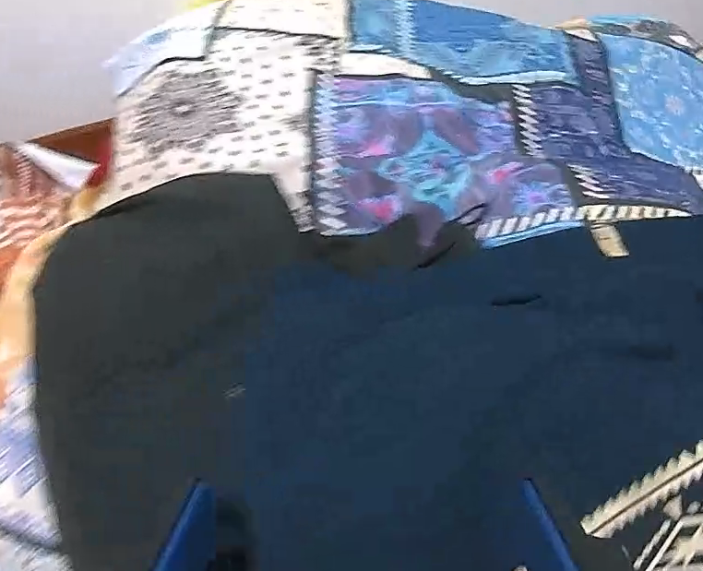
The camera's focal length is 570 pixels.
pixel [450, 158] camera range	44 centimeters
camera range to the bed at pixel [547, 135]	51 centimeters
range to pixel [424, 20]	61 centimeters
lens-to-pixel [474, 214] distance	38 centimeters
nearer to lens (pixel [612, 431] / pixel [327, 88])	pixel [612, 431]
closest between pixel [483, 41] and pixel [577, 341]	pixel [577, 341]
